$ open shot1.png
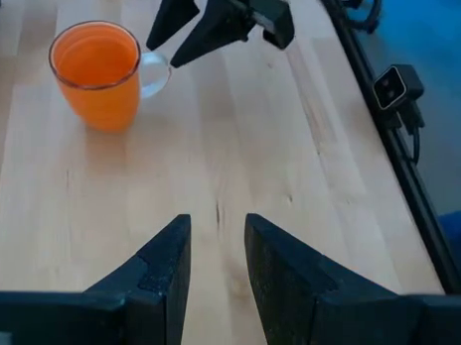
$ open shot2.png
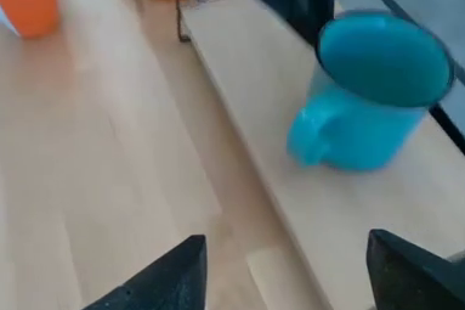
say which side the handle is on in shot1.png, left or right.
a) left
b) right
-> a
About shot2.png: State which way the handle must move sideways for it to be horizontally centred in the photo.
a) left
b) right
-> a
